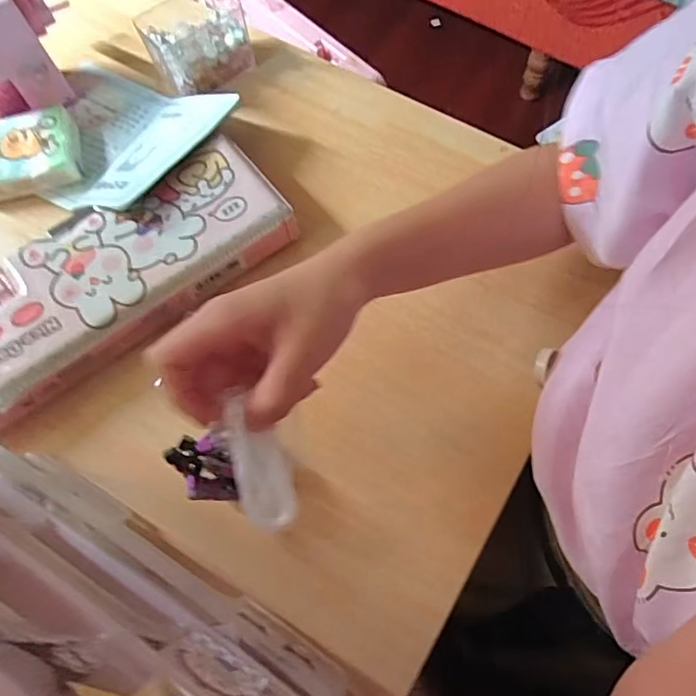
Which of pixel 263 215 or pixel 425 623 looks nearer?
pixel 425 623

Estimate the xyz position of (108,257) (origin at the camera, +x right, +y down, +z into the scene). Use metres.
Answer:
(-0.146, -0.055, 0.354)

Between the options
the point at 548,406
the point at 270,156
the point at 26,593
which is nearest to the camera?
the point at 26,593

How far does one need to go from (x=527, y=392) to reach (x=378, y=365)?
0.316 feet

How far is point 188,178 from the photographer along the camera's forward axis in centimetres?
37.3

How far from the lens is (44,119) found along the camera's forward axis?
418mm

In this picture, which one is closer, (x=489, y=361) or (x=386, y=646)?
(x=386, y=646)

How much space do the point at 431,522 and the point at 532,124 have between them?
1.397 meters

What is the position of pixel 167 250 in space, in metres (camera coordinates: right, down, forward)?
(-0.110, -0.060, 0.353)

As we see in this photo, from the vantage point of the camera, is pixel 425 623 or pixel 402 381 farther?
pixel 402 381

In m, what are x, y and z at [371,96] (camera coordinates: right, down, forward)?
(0.021, -0.194, 0.431)

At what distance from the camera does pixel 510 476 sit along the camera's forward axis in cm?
31.0

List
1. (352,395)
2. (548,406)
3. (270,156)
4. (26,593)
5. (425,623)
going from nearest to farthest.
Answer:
(26,593) → (548,406) → (425,623) → (352,395) → (270,156)

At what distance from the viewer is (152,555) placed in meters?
0.293

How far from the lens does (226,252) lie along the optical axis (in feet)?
1.160

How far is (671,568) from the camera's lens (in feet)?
0.614

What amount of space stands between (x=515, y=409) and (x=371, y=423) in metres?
0.090

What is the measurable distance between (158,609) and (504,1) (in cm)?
140.5

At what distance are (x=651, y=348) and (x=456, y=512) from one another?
0.508 feet

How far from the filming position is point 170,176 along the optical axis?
37.0 cm

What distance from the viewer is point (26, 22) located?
40.0 cm

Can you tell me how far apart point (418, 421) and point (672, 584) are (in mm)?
171

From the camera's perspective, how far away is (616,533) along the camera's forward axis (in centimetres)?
21.0
